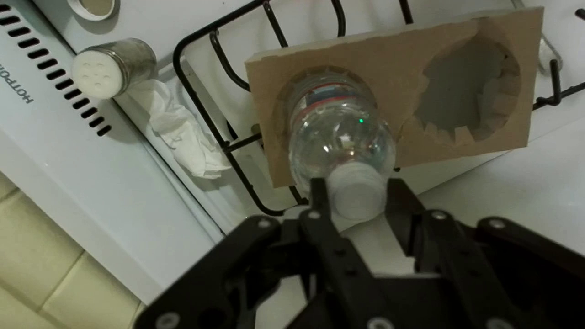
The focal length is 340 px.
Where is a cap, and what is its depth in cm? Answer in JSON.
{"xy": [356, 183], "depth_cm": 15.5}
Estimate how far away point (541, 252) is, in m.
0.103
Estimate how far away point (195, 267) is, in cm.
9.7
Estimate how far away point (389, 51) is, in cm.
24.1
